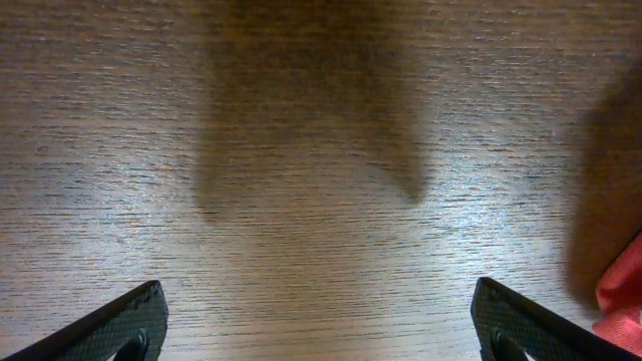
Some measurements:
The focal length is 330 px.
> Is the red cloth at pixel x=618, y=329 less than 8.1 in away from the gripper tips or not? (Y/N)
Y
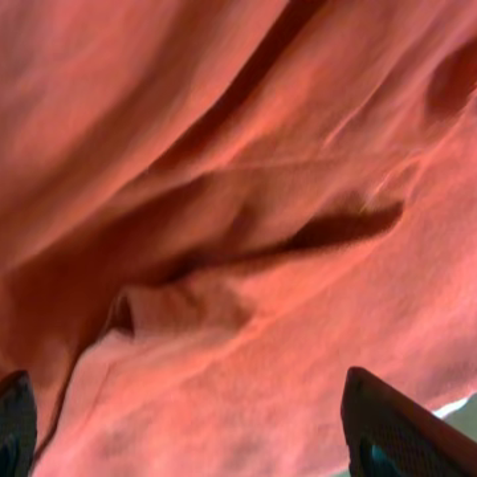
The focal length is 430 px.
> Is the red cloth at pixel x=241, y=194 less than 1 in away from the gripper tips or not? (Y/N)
N
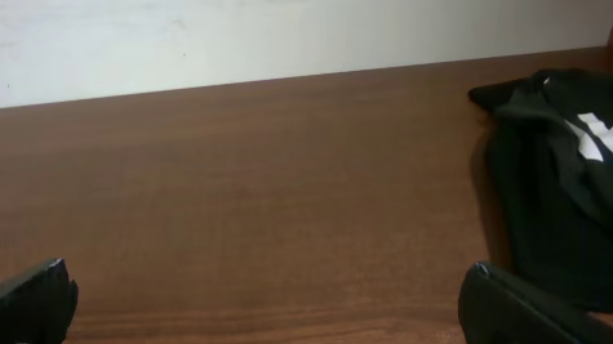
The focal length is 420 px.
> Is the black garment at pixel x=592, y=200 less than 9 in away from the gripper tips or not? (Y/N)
N
